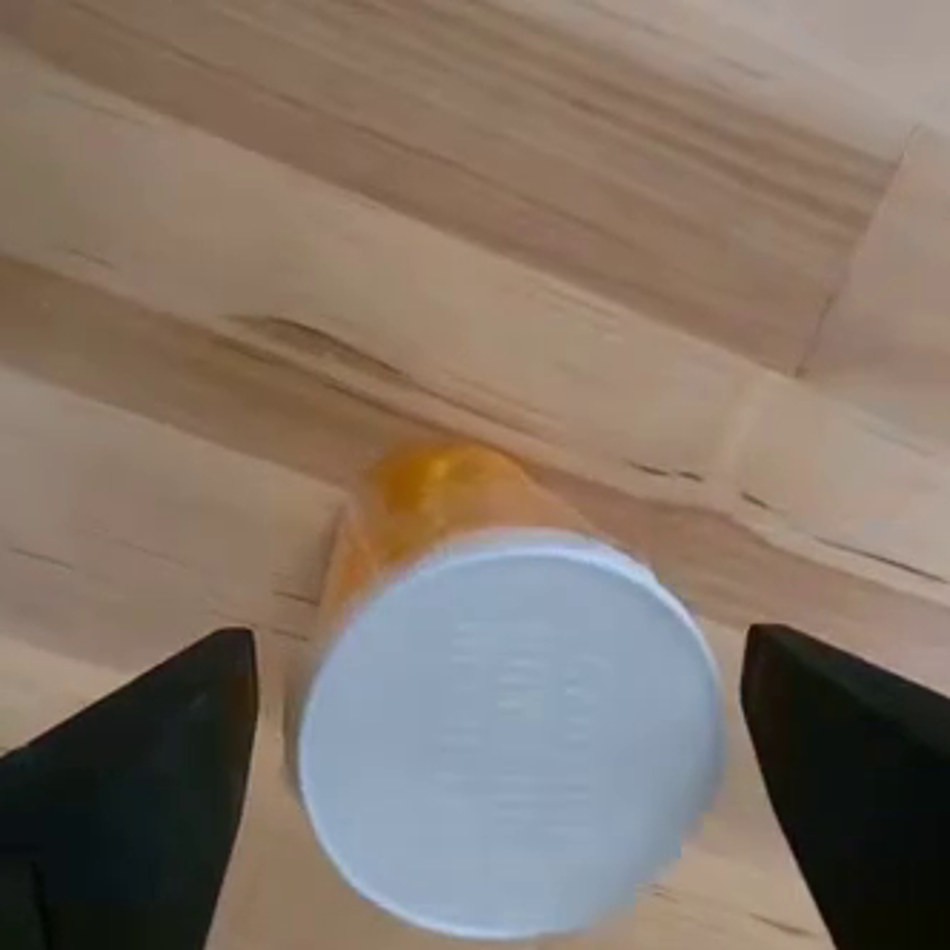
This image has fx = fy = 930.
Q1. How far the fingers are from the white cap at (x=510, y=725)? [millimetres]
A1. 18 millimeters

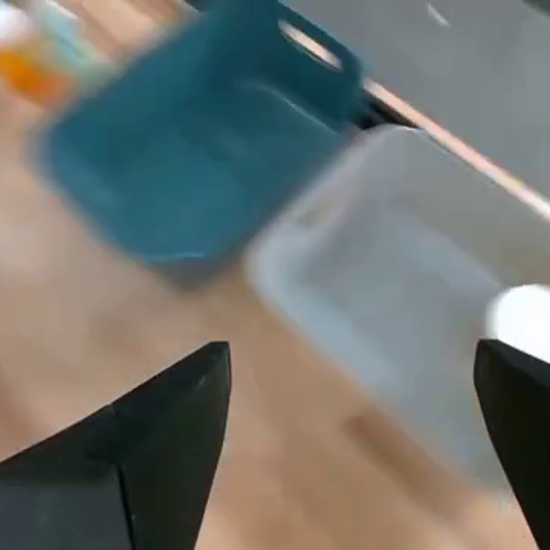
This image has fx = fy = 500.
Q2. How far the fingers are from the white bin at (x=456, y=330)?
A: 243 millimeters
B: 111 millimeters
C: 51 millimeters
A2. A

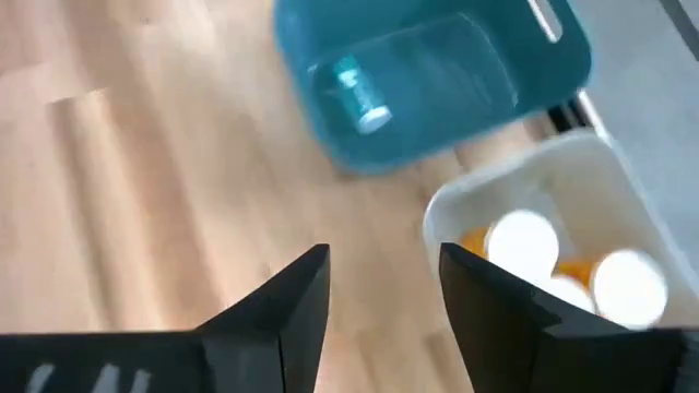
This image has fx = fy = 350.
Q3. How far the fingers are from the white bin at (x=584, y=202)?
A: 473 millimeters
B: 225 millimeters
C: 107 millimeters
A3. B

